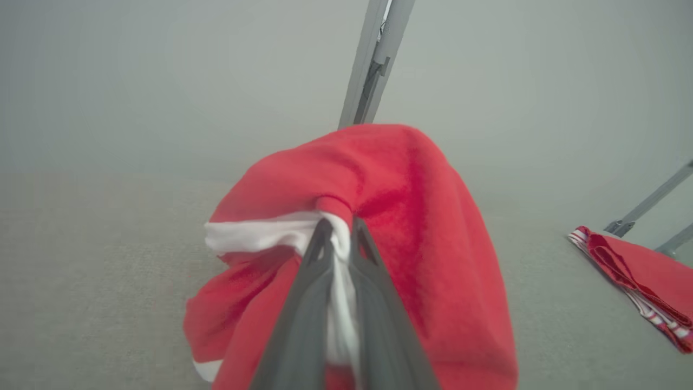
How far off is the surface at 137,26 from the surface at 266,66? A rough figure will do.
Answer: 22 centimeters
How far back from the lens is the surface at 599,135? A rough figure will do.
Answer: 67 centimeters
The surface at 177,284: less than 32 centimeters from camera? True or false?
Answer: true
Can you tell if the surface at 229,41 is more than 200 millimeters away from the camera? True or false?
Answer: true
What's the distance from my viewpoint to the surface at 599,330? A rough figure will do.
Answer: 29 centimeters
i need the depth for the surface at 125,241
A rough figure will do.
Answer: 24 centimeters
